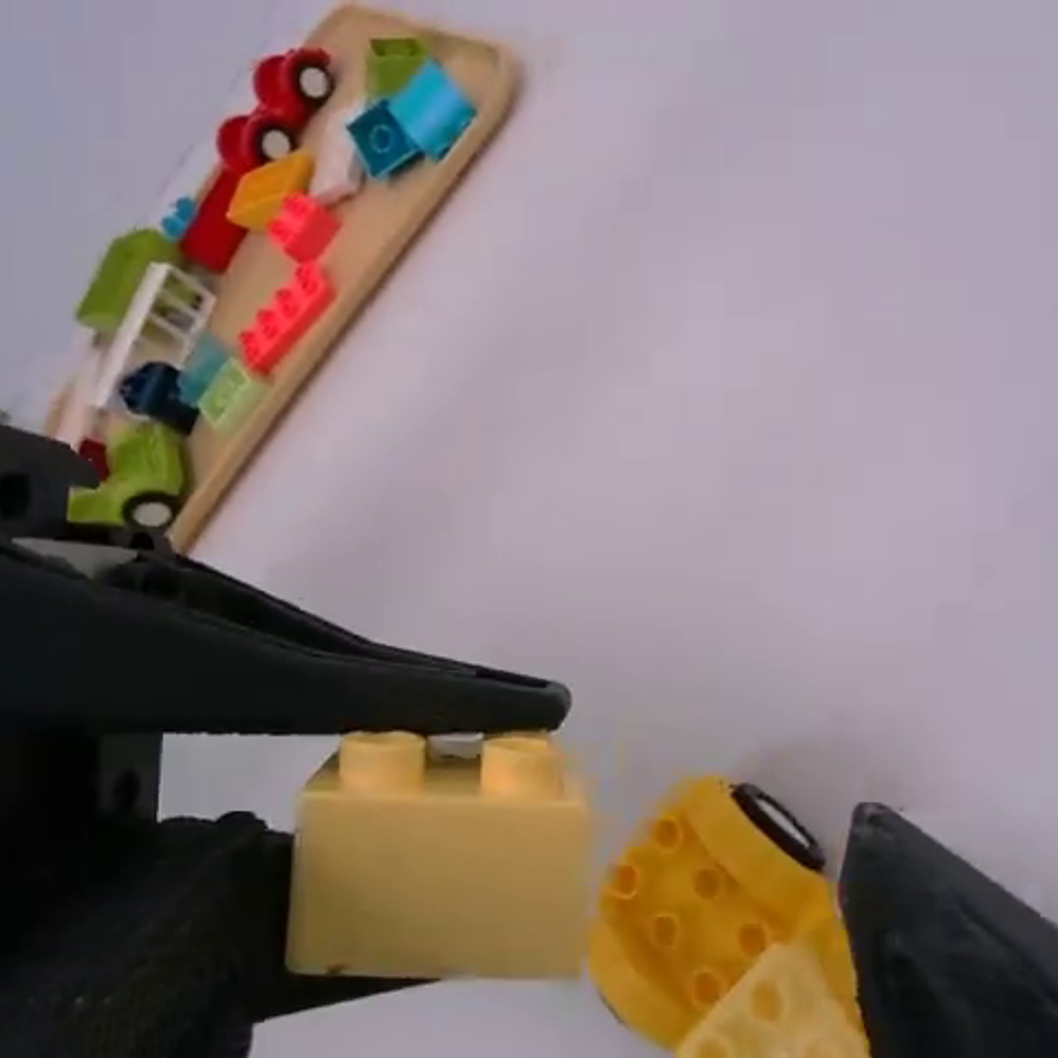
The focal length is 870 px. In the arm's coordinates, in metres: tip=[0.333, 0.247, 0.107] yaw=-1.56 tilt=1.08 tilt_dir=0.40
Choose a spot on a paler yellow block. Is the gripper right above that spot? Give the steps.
Paler yellow block: pixel (779, 1012)
Where the gripper would land: (555, 856)
Gap right in the image: about -0.020 m (measured in the arm's xy plane; from this camera angle, the point appears right of the landing spot)
Gap up in the image: about -0.017 m
Image right, in the arm's axes = (cos(yaw), sin(yaw)) = (cos(-1.56), sin(-1.56)) = (0.011, -1.000)
Image up, in the arm's axes = (-sin(yaw), cos(yaw)) = (1.000, 0.011)
Move = gap right * image right + gap up * image up = -0.020 * (0.011, -1.000) + (-0.017) * (1.000, 0.011) = (-0.017, 0.020) m
Target = tip + move = (0.333, 0.247) + (-0.017, 0.020) = (0.316, 0.267) m
Length of the move = sqrt((-0.017)^2 + 0.020^2) = 0.026 m
Lined up (within 0.02 m)? 0.026 >= 0.02, so no
